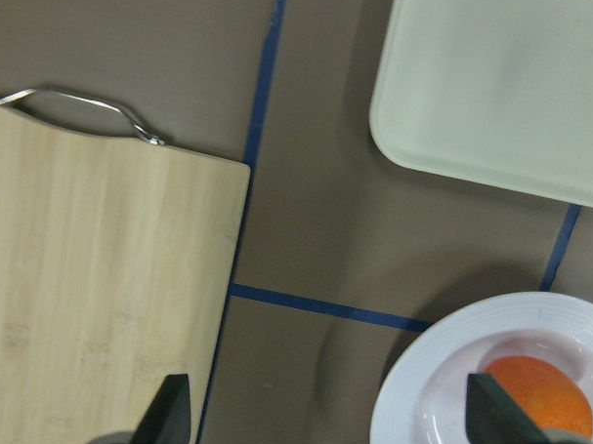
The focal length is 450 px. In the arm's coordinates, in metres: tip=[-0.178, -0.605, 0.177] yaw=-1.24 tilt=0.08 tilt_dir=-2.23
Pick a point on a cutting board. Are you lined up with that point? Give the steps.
Cutting board: at (105, 236)
Where the gripper would land: (296, 258)
Gap right in the image ≈ -0.134 m
Gap up in the image ≈ 0.022 m
Image right, in the arm's axes = (cos(yaw), sin(yaw)) = (cos(-1.24), sin(-1.24)) = (0.325, -0.946)
Image up, in the arm's axes = (-sin(yaw), cos(yaw)) = (0.946, 0.325)
Move = gap right · image right + gap up · image up = -0.134 · (0.325, -0.946) + 0.022 · (0.946, 0.325) = (-0.023, 0.134) m
New position = tip + move = (-0.178, -0.605) + (-0.023, 0.134) = (-0.201, -0.471) m
Length of the move = √((-0.023)² + 0.134²) = 0.136 m
Lined up (within 0.02 m)? 0.136 ≥ 0.02, so no
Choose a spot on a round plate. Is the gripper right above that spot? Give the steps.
Round plate: at (552, 328)
Where the gripper would land: (296, 258)
Gap right in the image ≈ 0.181 m
Gap up in the image ≈ -0.049 m
Image right, in the arm's axes = (cos(yaw), sin(yaw)) = (cos(-1.24), sin(-1.24)) = (0.325, -0.946)
Image up, in the arm's axes = (-sin(yaw), cos(yaw)) = (0.946, 0.325)
Move = gap right · image right + gap up · image up = 0.181 · (0.325, -0.946) + (-0.049) · (0.946, 0.325) = (0.012, -0.187) m
New position = tip + move = (-0.178, -0.605) + (0.012, -0.187) = (-0.166, -0.792) m
Length of the move = √(0.012² + (-0.187)²) = 0.187 m
Lined up (within 0.02 m)? 0.187 ≥ 0.02, so no
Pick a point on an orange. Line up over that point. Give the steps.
Orange: at (543, 391)
Where the gripper would land: (296, 258)
Gap right in the image ≈ 0.160 m
Gap up in the image ≈ -0.081 m
Image right, in the arm's axes = (cos(yaw), sin(yaw)) = (cos(-1.24), sin(-1.24)) = (0.325, -0.946)
Image up, in the arm's axes = (-sin(yaw), cos(yaw)) = (0.946, 0.325)
Move = gap right · image right + gap up · image up = 0.160 · (0.325, -0.946) + (-0.081) · (0.946, 0.325) = (-0.025, -0.178) m
New position = tip + move = (-0.178, -0.605) + (-0.025, -0.178) = (-0.203, -0.783) m
Length of the move = √((-0.025)² + (-0.178)²) = 0.180 m
Lined up before moving (within 0.02 m)? 0.180 ≥ 0.02, so no
